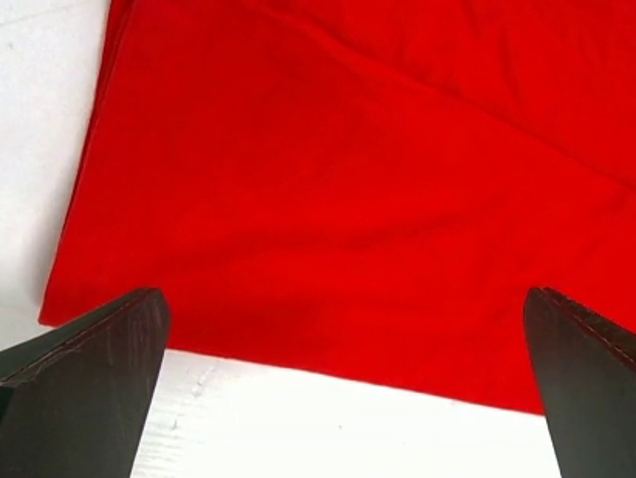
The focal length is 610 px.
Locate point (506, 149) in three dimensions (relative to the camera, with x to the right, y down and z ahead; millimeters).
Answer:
(81, -39, 254)

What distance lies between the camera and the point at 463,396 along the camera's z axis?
0.261m

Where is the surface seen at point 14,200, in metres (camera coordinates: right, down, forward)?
(-0.100, -0.013, 0.207)

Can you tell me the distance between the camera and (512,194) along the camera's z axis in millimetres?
257

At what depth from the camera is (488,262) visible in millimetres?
257

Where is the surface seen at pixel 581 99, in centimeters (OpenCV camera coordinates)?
(11.8, -6.3, 26.3)

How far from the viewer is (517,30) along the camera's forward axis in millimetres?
251

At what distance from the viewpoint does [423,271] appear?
24.9 centimetres

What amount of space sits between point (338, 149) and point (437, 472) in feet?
0.480

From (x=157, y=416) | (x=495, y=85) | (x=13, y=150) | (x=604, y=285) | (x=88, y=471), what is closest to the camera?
(x=88, y=471)

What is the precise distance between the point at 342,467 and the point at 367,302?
0.069 m

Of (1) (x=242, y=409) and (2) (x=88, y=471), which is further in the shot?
(1) (x=242, y=409)

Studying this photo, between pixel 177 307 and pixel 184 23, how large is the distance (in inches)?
3.93

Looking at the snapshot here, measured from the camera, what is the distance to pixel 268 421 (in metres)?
0.238

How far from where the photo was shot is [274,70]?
0.224 metres

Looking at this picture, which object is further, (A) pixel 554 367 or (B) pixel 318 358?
(B) pixel 318 358

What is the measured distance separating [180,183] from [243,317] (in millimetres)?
55

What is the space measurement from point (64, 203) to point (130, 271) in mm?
32

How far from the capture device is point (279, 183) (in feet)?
0.751

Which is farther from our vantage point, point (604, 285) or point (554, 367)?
point (604, 285)

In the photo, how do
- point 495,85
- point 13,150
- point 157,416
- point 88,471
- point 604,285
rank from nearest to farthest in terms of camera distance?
point 88,471 → point 13,150 → point 157,416 → point 495,85 → point 604,285

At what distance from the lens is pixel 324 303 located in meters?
0.239

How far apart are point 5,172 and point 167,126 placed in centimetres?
5.4
